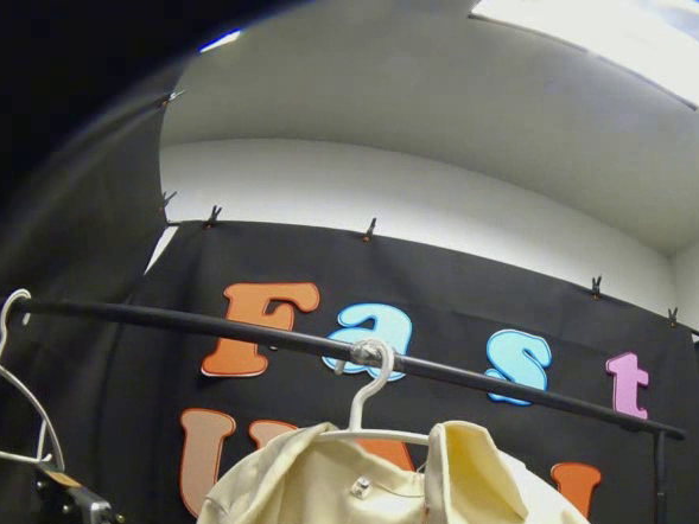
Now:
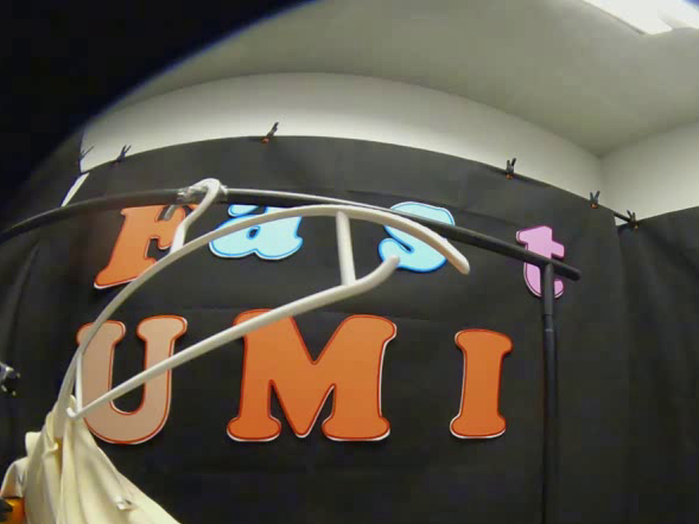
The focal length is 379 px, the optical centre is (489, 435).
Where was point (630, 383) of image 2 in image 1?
out of view
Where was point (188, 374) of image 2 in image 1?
hidden
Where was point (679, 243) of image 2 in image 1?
out of view
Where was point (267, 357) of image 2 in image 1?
hidden
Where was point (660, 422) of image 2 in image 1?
out of view
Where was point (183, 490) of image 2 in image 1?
out of view
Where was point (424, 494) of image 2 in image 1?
out of view
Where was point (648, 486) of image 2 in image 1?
out of view
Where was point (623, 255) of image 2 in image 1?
out of view
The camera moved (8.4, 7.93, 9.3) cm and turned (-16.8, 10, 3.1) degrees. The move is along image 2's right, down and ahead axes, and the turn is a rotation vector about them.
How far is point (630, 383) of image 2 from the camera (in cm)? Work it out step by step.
In image 1: out of view, so can't triangulate
Estimated depth ≈ 135.7 cm
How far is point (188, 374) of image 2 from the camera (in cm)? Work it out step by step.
In image 1: hidden, so can't triangulate
Estimated depth ≈ 65.5 cm
